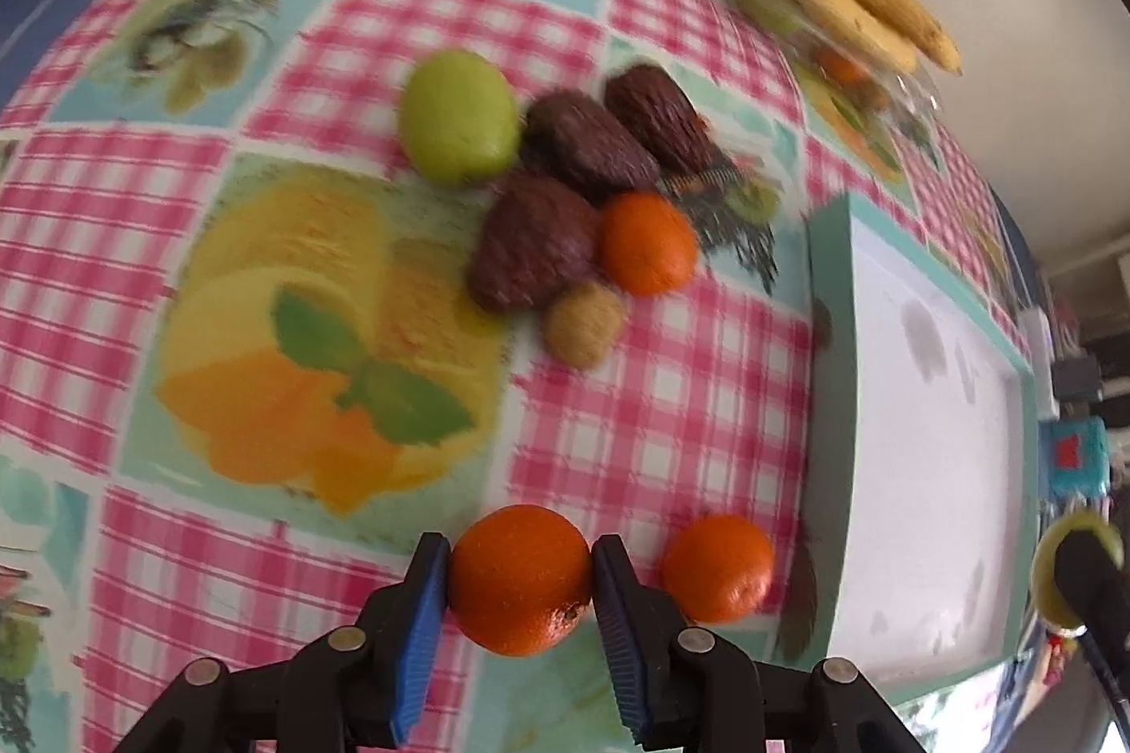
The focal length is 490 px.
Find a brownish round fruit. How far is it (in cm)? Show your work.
Position in the image: (584, 325)
Edge pixels: (559, 361), (606, 287)
Size in the image = sqrt((606 - 559)**2 + (361 - 287)**2) = 88 px
True size ~ 2.5 cm
Distance from the camera = focal length * true size / size in the image = 490 * 2.5 / 88 = 13.9 cm
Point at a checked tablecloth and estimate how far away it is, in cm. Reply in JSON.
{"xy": [131, 238], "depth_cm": 11.9}
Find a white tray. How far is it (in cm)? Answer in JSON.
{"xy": [831, 414], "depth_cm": 16.1}
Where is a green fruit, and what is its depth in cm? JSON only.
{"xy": [458, 117], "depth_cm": 12.1}
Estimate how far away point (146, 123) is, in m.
0.123
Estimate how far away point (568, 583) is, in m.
0.110
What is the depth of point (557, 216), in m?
0.128
